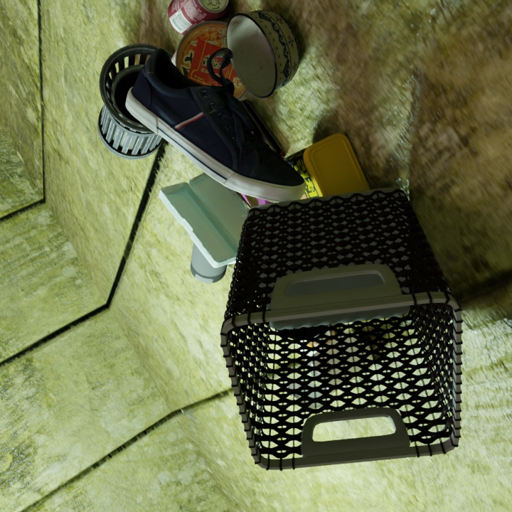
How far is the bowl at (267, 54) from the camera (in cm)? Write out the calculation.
Endpoints: (262, 10), (262, 98)
Actual size ≈ 12.1 cm
Size in the image = 98 - 10 = 88 px
Focal length ≈ 650 px
Depth = focal length * actual size / size in the image = 650 * 12.1 / 88 = 89.4 cm
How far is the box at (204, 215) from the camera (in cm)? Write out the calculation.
Endpoints: (174, 184), (233, 263)
Actual size ≈ 18.8 cm
Size in the image = sqrt((233 - 174)^2 + (263 - 184)^2) = 99 px
Depth = focal length * actual size / size in the image = 650 * 18.8 / 99 = 123.4 cm
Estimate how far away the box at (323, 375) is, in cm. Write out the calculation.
Endpoints: (277, 369), (383, 369)
Actual size ≈ 18.3 cm
Size in the image = 383 - 277 = 106 px
Depth = focal length * actual size / size in the image = 650 * 18.3 / 106 = 112.2 cm
